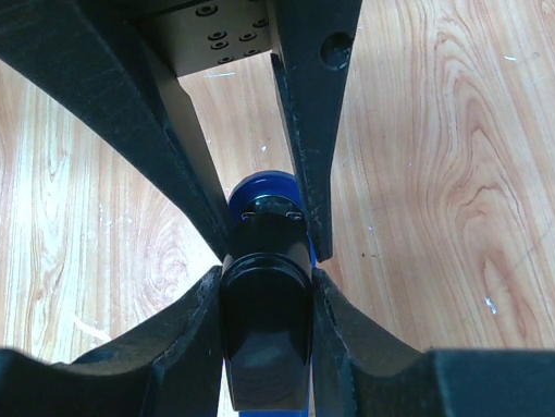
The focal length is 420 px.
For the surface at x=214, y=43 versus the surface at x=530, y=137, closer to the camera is the surface at x=214, y=43.
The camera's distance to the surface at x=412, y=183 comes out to 10.4 inches.
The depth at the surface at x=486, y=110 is 10.7 inches.
